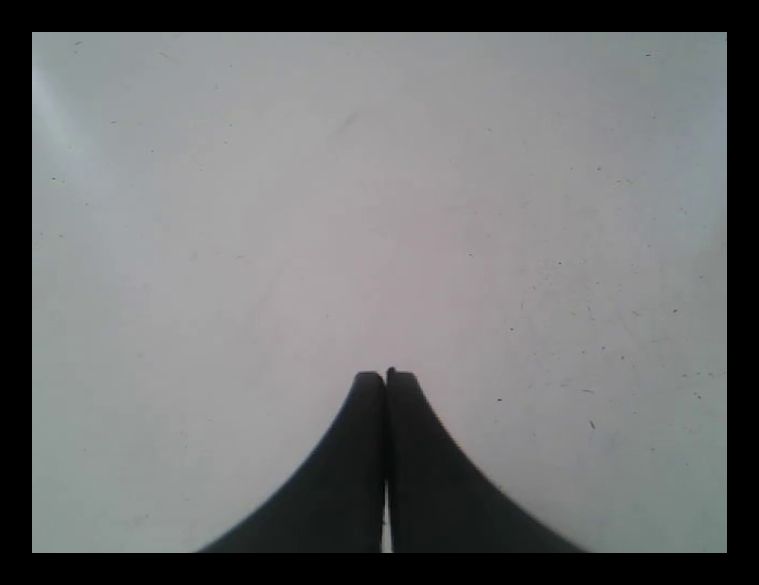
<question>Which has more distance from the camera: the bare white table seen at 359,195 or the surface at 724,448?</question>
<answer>bare white table seen at 359,195</answer>
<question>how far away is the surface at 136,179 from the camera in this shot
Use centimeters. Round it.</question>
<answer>38</answer>
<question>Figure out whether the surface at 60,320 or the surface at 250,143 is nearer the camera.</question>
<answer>surface at 60,320</answer>
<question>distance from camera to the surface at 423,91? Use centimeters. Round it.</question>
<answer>44</answer>
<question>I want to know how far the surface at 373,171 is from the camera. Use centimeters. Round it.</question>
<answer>37</answer>
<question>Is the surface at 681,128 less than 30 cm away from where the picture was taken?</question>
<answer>No.</answer>
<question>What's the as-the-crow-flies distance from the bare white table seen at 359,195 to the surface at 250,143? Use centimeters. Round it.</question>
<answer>11</answer>
